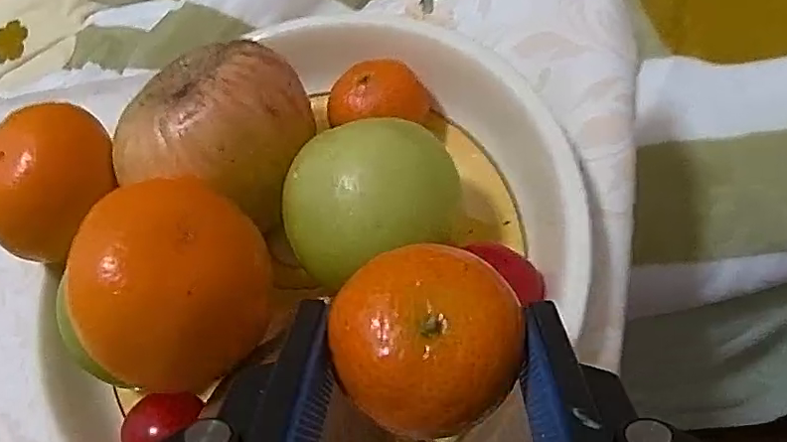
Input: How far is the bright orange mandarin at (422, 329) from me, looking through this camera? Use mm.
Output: About 100 millimeters
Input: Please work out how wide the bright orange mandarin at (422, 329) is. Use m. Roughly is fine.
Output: About 0.03 meters
